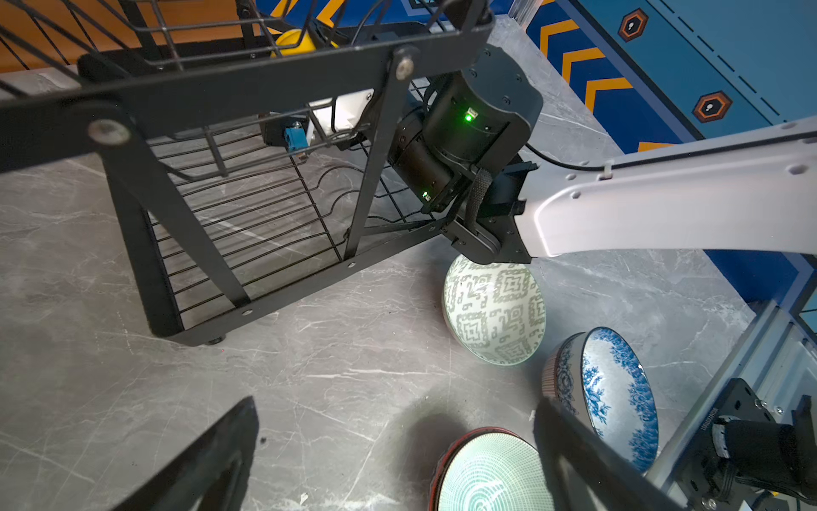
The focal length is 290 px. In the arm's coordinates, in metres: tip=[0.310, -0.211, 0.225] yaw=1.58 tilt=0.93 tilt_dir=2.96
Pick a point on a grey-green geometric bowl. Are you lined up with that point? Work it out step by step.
Grey-green geometric bowl: pixel (492, 295)
Where the gripper would land if it went straight down: (342, 402)
Gap right in the picture ~ 0.175 m
Gap up in the picture ~ 0.110 m
Picture right, in the arm's axes = (cos(yaw), sin(yaw)) = (cos(1.58), sin(1.58)) = (-0.009, 1.000)
Picture up, in the arm's axes = (-sin(yaw), cos(yaw)) = (-1.000, -0.009)
Move = gap right * picture right + gap up * picture up = 0.175 * (-0.009, 1.000) + 0.110 * (-1.000, -0.009) = (-0.112, 0.174) m
New position = tip + move = (0.310, -0.211) + (-0.112, 0.174) = (0.198, -0.037) m
Distance to move = sqrt((-0.112)**2 + 0.174**2) = 0.207 m
Lined up (within 0.02 m)? 0.207 >= 0.02, so no
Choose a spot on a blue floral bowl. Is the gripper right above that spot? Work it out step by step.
Blue floral bowl: pixel (594, 359)
Where the gripper would land if it went straight down: (342, 402)
Gap right in the picture ~ 0.278 m
Gap up in the picture ~ 0.039 m
Picture right, in the arm's axes = (cos(yaw), sin(yaw)) = (cos(1.58), sin(1.58)) = (-0.009, 1.000)
Picture up, in the arm's axes = (-sin(yaw), cos(yaw)) = (-1.000, -0.009)
Move = gap right * picture right + gap up * picture up = 0.278 * (-0.009, 1.000) + 0.039 * (-1.000, -0.009) = (-0.042, 0.278) m
New position = tip + move = (0.310, -0.211) + (-0.042, 0.278) = (0.268, 0.067) m
Distance to move = sqrt((-0.042)**2 + 0.278**2) = 0.281 m
Lined up (within 0.02 m)? 0.281 >= 0.02, so no
